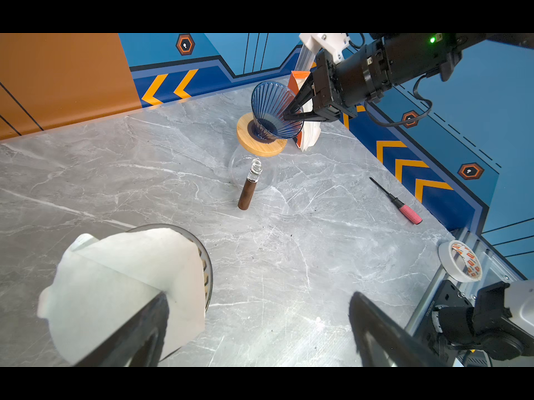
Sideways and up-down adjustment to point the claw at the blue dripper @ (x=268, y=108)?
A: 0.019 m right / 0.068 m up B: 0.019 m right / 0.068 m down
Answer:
A
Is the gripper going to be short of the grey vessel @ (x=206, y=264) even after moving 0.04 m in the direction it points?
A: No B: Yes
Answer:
B
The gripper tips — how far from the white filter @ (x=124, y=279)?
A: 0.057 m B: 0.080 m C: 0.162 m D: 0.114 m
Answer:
D
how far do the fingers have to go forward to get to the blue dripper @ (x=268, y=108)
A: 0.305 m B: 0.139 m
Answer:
A
